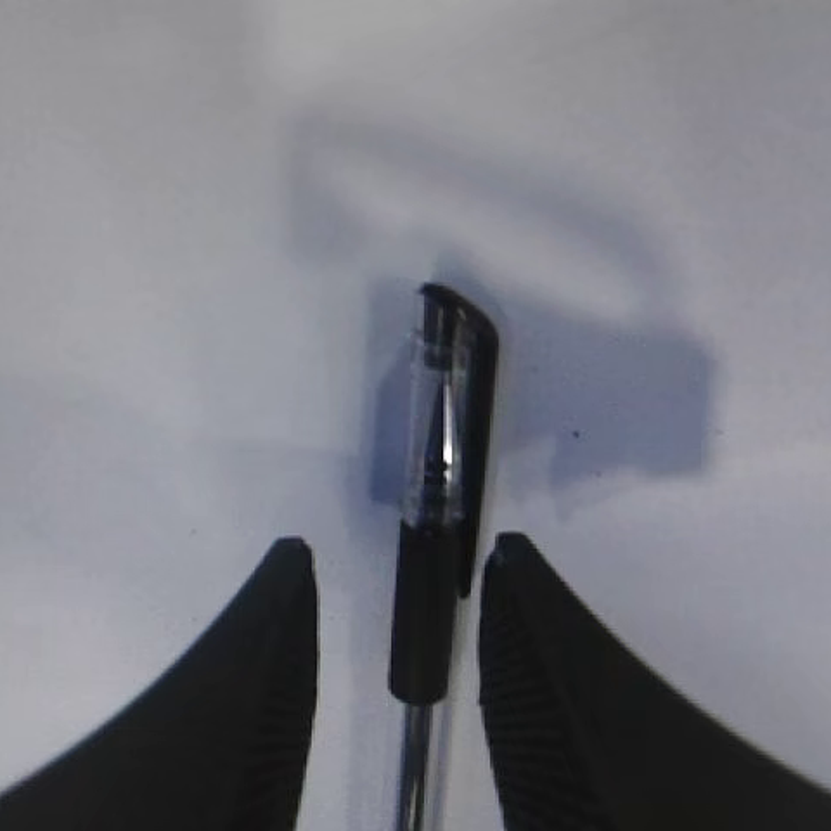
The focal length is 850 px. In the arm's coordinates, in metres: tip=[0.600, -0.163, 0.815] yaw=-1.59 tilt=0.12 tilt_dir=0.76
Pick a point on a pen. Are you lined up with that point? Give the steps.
Pen: pixel (438, 502)
Where the gripper would land: (397, 508)
Offset right in the picture ≈ 0.006 m
Offset up in the picture ≈ 0.002 m
Picture right, in the arm's axes = (cos(yaw), sin(yaw)) = (cos(-1.59), sin(-1.59)) = (-0.019, -1.000)
Picture up, in the arm's axes = (-sin(yaw), cos(yaw)) = (1.000, -0.019)
Move = offset right * picture right + offset up * picture up = 0.006 * (-0.019, -1.000) + 0.002 * (1.000, -0.019) = (0.002, -0.006) m
Goal = tip + move = (0.600, -0.163) + (0.002, -0.006) = (0.602, -0.169) m
Distance to move = sqrt(0.002^2 + (-0.006)^2) = 0.006 m
Lined up (within 0.02 m)? 0.006 < 0.02, so yes
